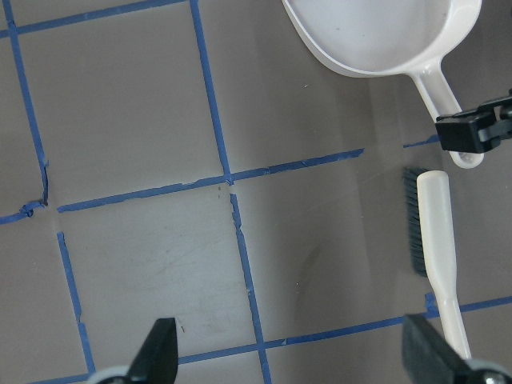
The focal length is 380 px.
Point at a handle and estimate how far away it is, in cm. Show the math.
Pixel: (434, 204)
Edges: (426, 267), (455, 263)
Apparent size = √((455 - 426)² + (267 - 263)²) = 29 px
True size ≈ 3.6 cm
Depth = focal length · true size / apparent size = 380 · 3.6 / 29 = 47.2 cm
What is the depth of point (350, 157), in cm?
49.0
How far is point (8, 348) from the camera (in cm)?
52.1
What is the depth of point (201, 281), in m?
0.510
